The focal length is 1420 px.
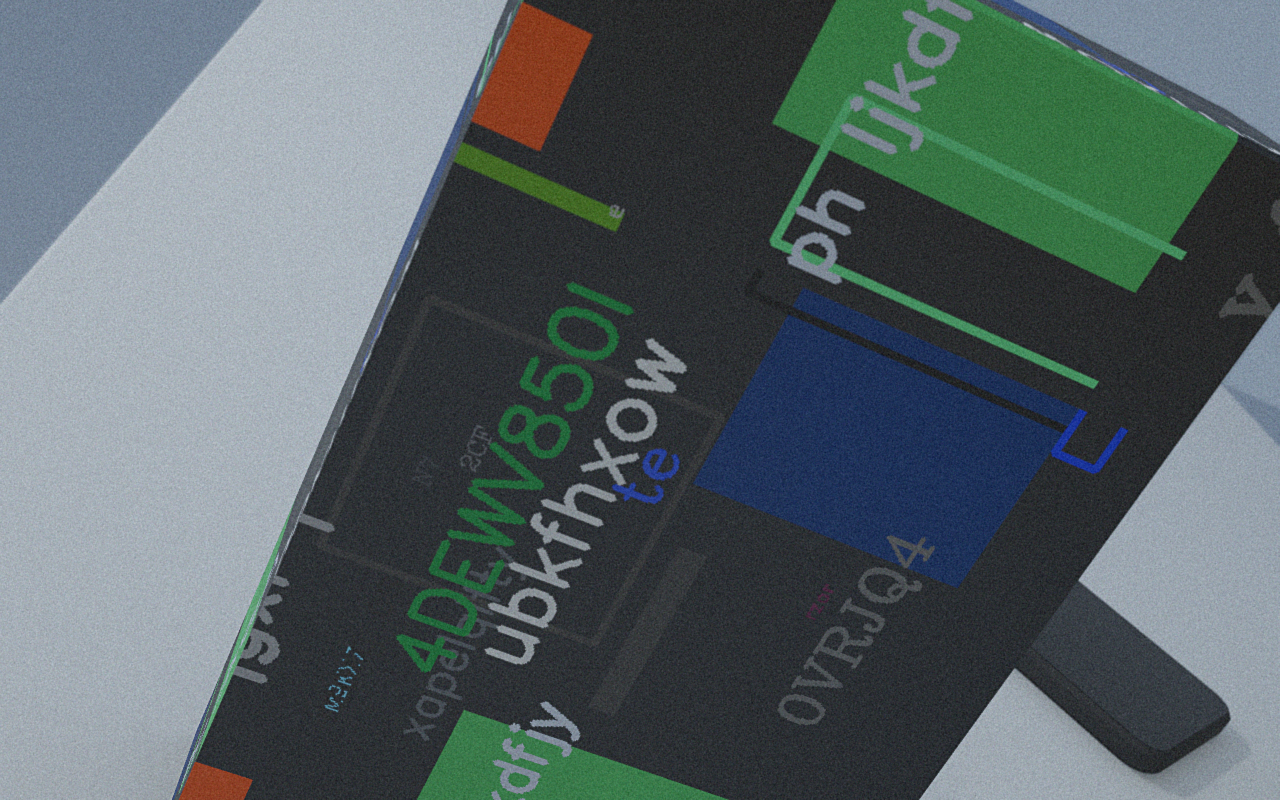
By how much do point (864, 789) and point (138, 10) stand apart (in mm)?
3618

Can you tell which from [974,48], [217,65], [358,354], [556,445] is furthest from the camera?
[217,65]

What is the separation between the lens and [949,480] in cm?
18.5

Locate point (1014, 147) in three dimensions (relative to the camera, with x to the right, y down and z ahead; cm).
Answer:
(4.4, -2.9, 16.5)

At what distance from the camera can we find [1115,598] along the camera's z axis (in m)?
0.487

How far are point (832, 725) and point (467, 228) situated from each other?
0.090 m

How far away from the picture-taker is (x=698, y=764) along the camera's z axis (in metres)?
0.205

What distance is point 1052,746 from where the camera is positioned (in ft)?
1.242

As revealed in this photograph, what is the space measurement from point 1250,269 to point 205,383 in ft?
0.811

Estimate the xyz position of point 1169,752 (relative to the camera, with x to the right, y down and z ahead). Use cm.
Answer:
(14.5, 9.7, 38.8)

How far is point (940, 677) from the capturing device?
20.0 centimetres

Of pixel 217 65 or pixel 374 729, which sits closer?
pixel 374 729

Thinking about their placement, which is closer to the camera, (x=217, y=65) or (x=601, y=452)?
(x=601, y=452)

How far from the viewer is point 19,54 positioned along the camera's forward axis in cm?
289.8

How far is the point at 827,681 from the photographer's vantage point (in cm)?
19.9

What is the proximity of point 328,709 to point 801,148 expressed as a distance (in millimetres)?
101

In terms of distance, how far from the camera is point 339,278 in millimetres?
426

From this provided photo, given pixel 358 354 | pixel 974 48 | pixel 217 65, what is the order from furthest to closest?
pixel 217 65
pixel 358 354
pixel 974 48

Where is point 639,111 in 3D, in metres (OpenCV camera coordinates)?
(0.000, -0.033, 0.161)

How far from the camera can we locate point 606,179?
6.48 inches

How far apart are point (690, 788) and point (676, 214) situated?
0.089 meters

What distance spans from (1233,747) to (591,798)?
0.961 feet

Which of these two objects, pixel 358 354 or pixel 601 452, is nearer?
pixel 601 452
